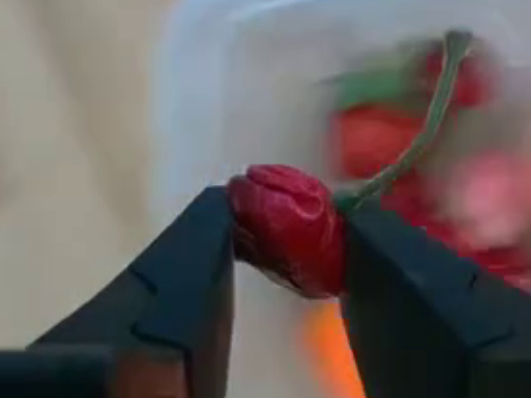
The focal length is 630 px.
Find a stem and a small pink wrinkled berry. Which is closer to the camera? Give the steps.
Stem: pixel (458, 39), depth ≈ 21.5 cm
Small pink wrinkled berry: pixel (493, 198), depth ≈ 19.3 cm
Depths: 19.3 < 21.5
Closer: small pink wrinkled berry
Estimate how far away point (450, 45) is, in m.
0.213
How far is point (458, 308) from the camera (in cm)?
6.5
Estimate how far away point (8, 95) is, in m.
0.312
